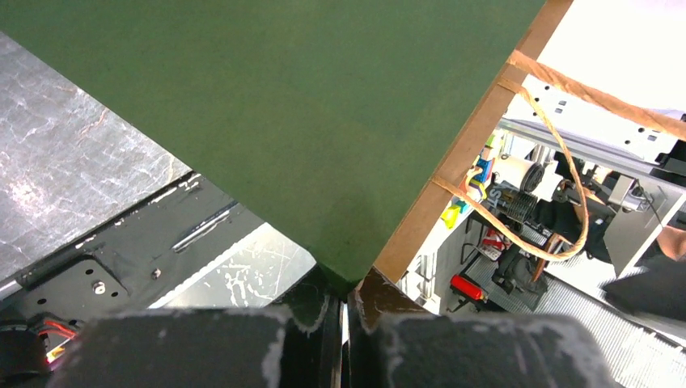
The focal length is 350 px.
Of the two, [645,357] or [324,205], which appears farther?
[645,357]

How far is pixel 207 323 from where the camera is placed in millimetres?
33

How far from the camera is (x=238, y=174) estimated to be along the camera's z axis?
0.107m

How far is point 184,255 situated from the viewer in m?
0.394

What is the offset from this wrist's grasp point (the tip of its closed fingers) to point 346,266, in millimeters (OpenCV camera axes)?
(1, 2, -50)

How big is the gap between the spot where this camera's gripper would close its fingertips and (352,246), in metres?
0.051

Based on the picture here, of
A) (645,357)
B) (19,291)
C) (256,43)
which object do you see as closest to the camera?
(256,43)

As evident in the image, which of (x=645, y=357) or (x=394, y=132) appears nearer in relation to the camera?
(x=394, y=132)

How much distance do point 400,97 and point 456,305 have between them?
15.649 ft

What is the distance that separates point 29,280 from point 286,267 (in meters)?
0.301

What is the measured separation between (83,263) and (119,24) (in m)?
0.284

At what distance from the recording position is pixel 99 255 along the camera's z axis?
1.086 feet

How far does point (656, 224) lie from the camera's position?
2.850ft

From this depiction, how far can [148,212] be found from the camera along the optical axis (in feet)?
1.139

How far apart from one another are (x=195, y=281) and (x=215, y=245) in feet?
0.171

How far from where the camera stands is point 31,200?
27.6 centimetres

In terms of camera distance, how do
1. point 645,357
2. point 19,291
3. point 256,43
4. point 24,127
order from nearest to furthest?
point 256,43, point 24,127, point 19,291, point 645,357

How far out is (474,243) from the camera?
4227 millimetres

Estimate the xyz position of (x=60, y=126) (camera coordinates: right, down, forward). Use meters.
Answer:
(-0.223, -0.053, 0.268)

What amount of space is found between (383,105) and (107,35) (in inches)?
4.09

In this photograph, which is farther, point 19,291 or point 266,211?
point 19,291

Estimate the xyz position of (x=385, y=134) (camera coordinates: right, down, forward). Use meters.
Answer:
(0.011, -0.017, 0.100)

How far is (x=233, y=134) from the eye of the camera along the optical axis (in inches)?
4.27

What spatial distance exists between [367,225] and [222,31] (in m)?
0.078

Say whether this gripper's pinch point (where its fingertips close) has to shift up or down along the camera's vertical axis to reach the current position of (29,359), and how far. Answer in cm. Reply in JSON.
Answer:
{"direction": "down", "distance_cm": 11.1}

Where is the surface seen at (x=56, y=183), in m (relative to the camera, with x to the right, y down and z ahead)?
(-0.238, -0.010, 0.282)

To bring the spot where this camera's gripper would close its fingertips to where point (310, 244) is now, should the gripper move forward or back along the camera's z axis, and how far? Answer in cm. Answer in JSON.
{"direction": "back", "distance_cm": 4.9}
